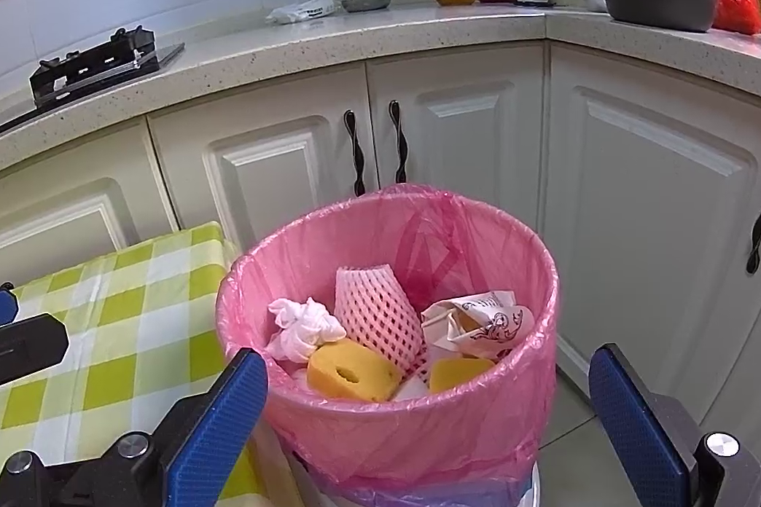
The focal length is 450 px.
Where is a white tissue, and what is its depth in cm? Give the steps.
Location: (307, 324)
Opposite edges: (280, 329), (346, 333)
Apparent size = √((346 - 280)² + (333 - 329)²) = 66 px
True size ≈ 5.3 cm
Depth = focal length × true size / apparent size = 450 × 5.3 / 66 = 36.1 cm
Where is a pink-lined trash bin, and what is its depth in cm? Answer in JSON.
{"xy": [457, 452], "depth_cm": 23.9}
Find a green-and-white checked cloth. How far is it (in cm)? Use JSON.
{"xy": [133, 311], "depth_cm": 38.9}
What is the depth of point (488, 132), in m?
0.699
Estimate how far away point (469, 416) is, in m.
0.223
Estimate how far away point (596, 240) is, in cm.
70.4
